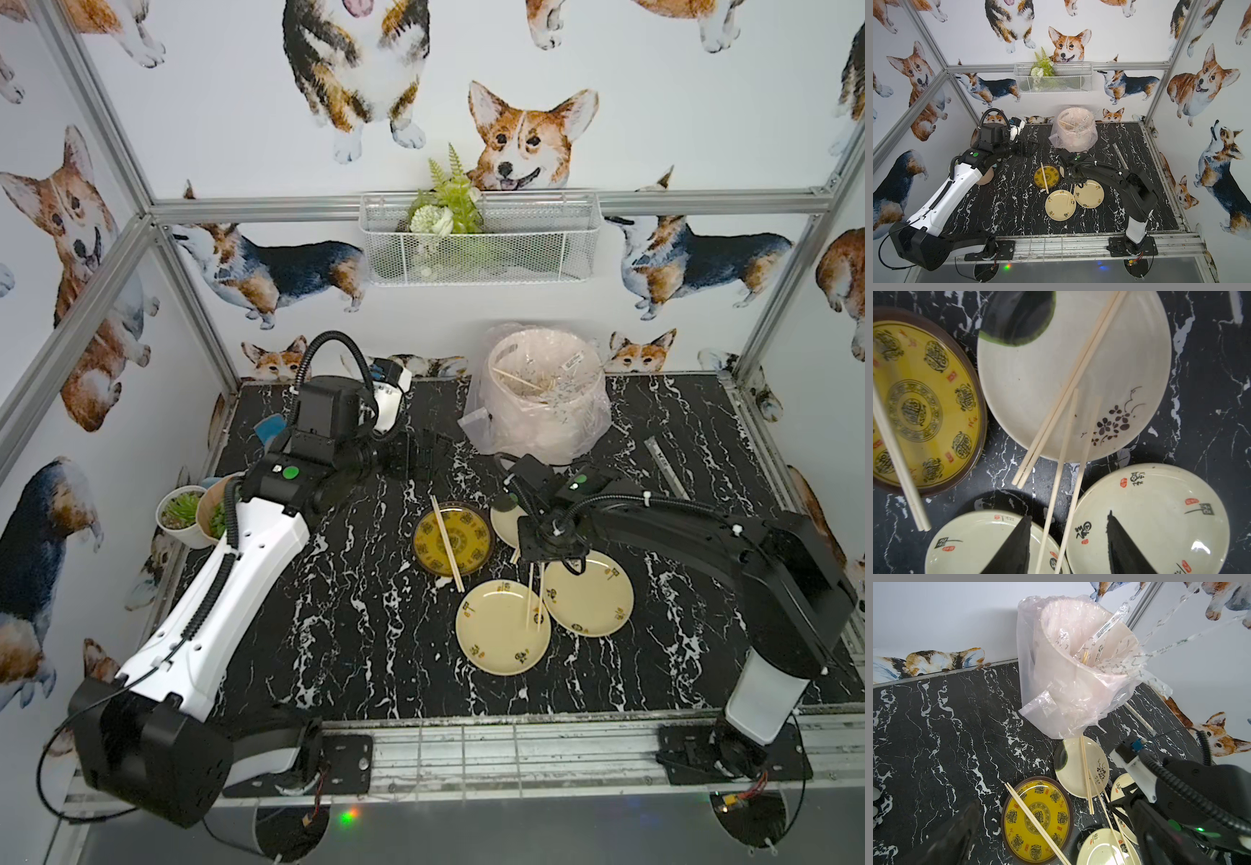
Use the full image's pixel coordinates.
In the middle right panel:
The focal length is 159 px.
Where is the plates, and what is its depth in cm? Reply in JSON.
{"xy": [1156, 524], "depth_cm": 16.3}
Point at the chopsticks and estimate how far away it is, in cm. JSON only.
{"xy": [1069, 389], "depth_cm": 14.1}
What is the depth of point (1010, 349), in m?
0.13
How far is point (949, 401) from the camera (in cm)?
14.7
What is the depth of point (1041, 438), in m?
0.14
